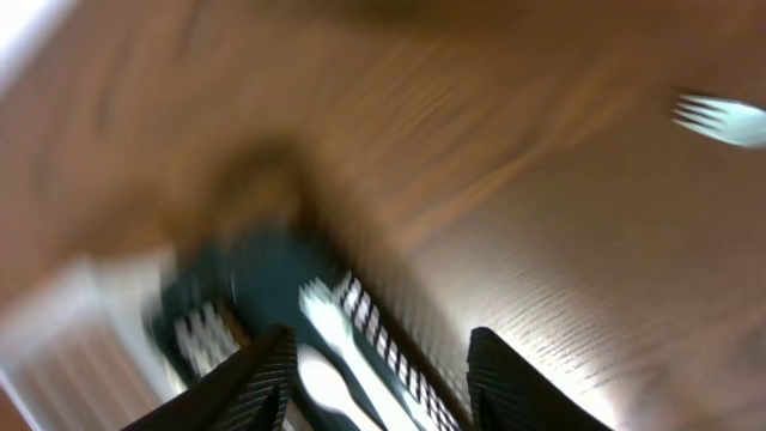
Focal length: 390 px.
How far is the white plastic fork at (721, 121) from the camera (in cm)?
24.7
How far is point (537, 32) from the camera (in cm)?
27.1
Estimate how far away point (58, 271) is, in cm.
36.6
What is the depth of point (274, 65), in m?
0.305
